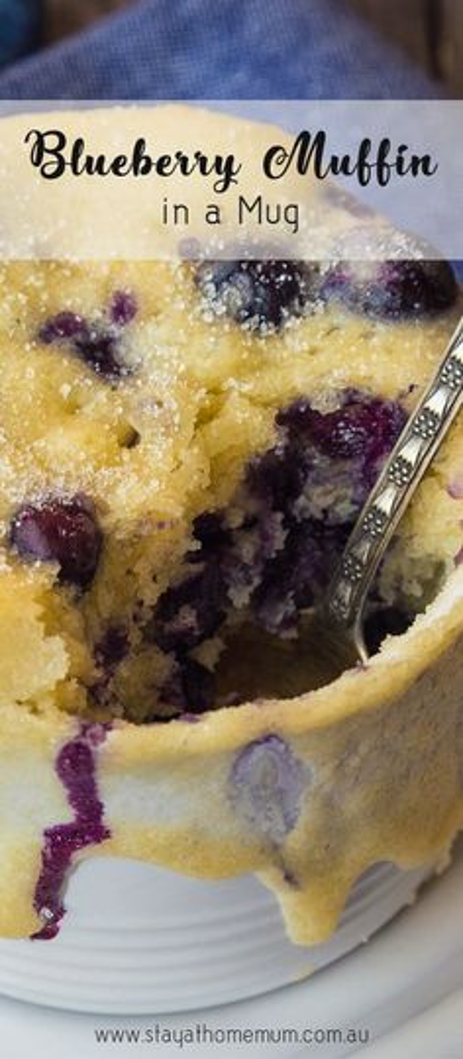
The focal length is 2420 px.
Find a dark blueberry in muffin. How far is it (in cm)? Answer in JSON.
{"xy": [348, 428], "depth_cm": 26.5}
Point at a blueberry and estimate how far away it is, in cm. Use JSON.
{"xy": [391, 287], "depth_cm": 27.0}
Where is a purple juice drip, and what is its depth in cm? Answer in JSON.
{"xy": [75, 828], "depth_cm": 23.4}
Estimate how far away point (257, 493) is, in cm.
26.6
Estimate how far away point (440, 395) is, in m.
0.257
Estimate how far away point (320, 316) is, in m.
0.271
